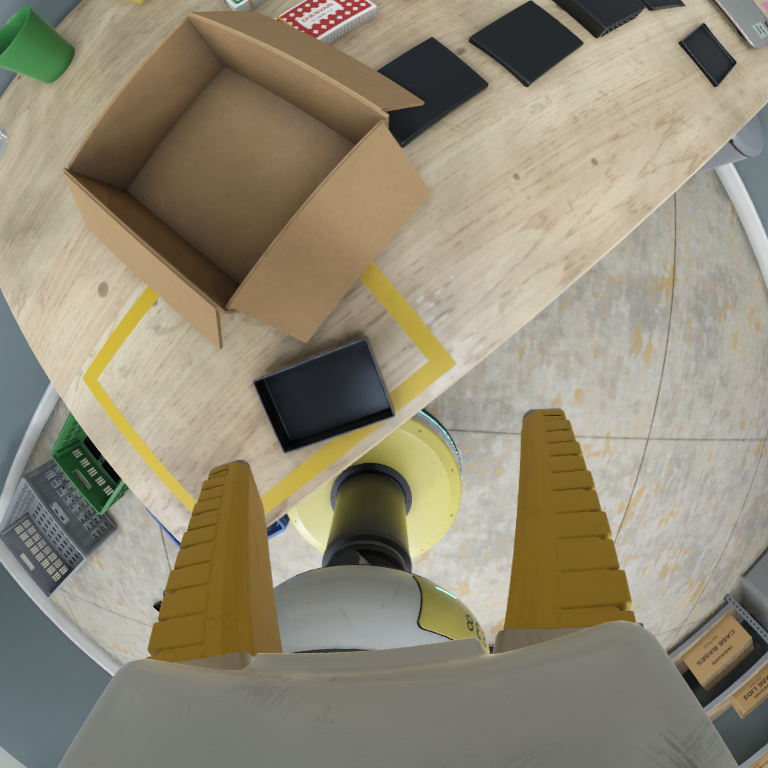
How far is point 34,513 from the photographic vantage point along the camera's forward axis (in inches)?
48.20

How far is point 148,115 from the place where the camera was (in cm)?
21.1

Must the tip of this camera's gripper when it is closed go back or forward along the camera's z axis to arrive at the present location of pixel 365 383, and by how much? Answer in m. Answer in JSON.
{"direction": "forward", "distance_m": 0.134}

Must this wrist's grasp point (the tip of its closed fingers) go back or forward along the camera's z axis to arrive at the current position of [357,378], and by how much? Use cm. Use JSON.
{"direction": "forward", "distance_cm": 13.3}

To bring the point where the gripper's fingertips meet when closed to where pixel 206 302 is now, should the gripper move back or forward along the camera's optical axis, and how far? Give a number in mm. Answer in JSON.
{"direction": "forward", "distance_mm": 35}

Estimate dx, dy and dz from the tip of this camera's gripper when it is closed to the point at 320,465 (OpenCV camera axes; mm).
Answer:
(-56, 33, 151)

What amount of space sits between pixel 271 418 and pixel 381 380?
0.303ft

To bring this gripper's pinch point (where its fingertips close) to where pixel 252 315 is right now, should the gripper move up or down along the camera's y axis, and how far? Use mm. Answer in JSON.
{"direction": "up", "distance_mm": 78}

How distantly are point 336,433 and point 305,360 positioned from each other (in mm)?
62

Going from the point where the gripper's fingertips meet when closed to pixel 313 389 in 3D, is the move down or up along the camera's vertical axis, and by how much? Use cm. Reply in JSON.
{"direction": "up", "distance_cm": 3.2}

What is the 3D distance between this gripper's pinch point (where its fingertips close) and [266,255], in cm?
13.2

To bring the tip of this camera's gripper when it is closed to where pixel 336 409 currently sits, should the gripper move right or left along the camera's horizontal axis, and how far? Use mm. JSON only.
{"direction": "left", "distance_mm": 40}

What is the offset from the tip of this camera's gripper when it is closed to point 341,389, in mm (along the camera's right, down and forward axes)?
(-35, -32, 135)

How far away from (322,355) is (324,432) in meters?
0.068

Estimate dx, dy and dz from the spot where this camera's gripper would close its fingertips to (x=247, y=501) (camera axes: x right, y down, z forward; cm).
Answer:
(-5.0, 0.5, -4.1)

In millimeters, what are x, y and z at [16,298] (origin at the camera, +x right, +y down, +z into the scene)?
(-420, -98, 279)

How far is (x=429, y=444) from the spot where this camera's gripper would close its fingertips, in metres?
0.705

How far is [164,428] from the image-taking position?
0.310 m

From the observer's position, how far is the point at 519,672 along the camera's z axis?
0.113ft

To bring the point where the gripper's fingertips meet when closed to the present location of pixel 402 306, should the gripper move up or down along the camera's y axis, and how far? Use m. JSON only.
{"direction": "up", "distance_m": 0.096}
